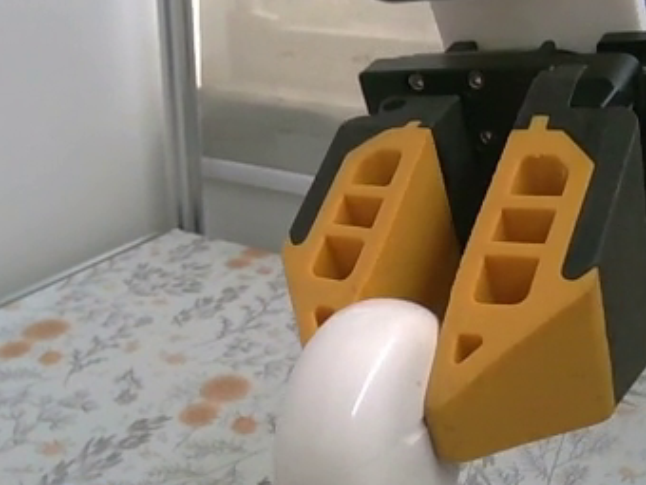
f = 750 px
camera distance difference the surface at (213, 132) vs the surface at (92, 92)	14.5 centimetres
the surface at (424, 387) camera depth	12.8 centimetres
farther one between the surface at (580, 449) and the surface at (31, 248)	The surface at (31, 248)
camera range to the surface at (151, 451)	54.2 centimetres
